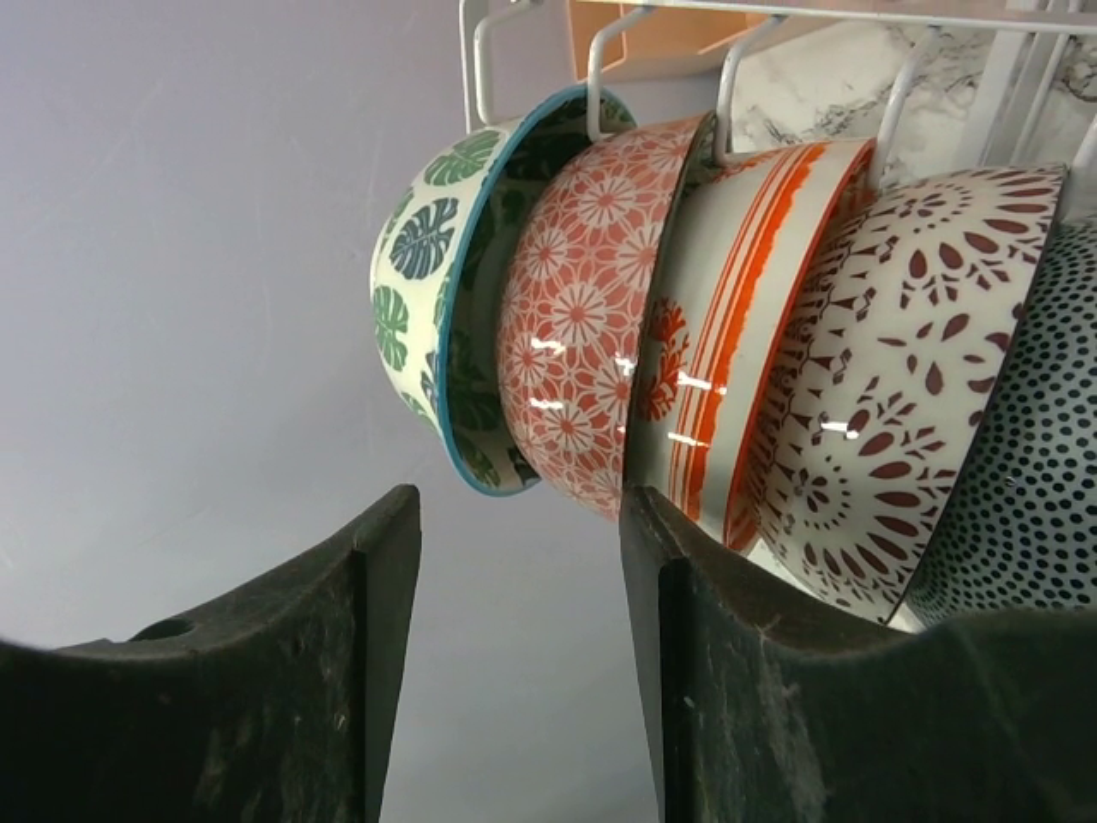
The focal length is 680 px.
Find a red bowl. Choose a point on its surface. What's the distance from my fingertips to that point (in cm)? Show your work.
Where the fingertips would meet: pixel (520, 497), depth ≈ 14.9 cm
Red bowl: pixel (592, 292), depth ≈ 14.2 cm
Forward = object depth − fingertip depth = 14.2 − 14.9 = -0.7 cm
Right of the fingertips ≈ 1.5 cm
Down from the fingertips ≈ -4.4 cm
Straight-line distance = √(forward² + right² + down²) = √((-0.7)² + 1.5² + (-4.4)²) = 4.7 cm
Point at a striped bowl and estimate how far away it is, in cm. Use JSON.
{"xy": [737, 309], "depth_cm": 13.2}
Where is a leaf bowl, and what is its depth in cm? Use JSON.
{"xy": [420, 275], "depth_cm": 16.3}
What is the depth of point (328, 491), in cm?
47.3
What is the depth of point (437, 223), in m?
0.162
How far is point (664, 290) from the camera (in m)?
0.144
